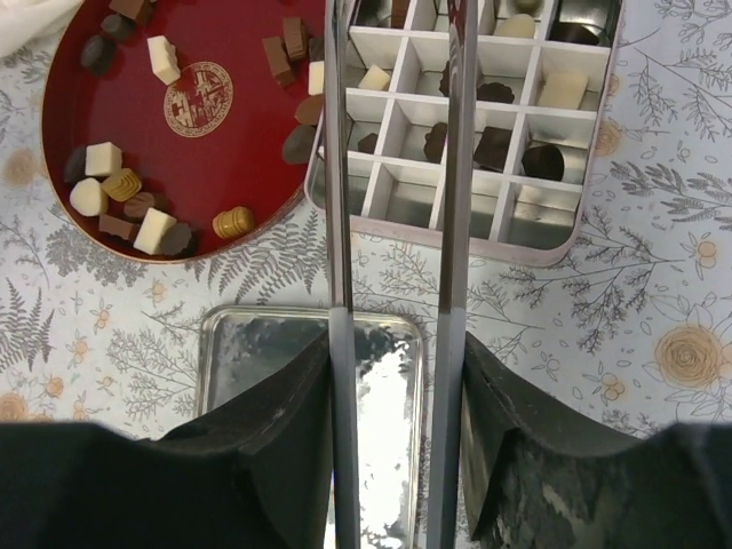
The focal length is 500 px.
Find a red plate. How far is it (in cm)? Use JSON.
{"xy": [201, 151], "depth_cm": 42.7}
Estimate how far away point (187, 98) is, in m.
0.44
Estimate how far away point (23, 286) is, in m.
0.47
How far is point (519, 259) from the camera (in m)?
0.33
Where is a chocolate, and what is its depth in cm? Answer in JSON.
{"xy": [542, 160], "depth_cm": 31.6}
